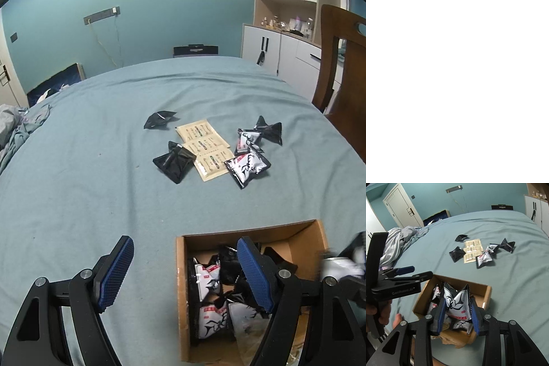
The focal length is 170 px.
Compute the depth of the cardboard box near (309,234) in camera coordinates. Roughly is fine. 7 in.
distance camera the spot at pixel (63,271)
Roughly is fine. 8 in.
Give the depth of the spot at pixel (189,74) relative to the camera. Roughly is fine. 22 in.
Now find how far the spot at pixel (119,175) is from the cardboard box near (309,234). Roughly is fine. 12 in.
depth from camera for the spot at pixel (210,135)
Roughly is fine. 14 in.
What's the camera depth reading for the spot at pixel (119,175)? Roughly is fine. 12 in.
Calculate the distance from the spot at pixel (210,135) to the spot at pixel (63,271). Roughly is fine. 14 in.
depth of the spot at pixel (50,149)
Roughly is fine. 15 in.
